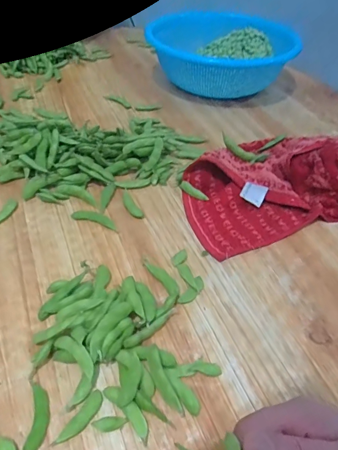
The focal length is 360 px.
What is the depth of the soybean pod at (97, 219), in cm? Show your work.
Endpoints: (71, 214), (116, 227)
Real size ~ 5.6 cm
Apparent size = sqrt((116 - 71)**2 + (227 - 214)**2) = 47 px
Depth = focal length * real size / apparent size = 360 * 5.6 / 47 = 42.9 cm
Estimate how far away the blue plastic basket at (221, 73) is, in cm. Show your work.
Endpoints: (147, 42), (301, 42)
Real size ~ 32.0 cm
Apparent size = 301 - 147 = 154 px
Depth = focal length * real size / apparent size = 360 * 32.0 / 154 = 74.8 cm
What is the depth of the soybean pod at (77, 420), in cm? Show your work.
Endpoints: (97, 389), (54, 445)
Real size ~ 5.5 cm
Apparent size = sqrt((97 - 54)**2 + (445 - 389)**2) = 71 px
Depth = focal length * real size / apparent size = 360 * 5.5 / 71 = 27.9 cm
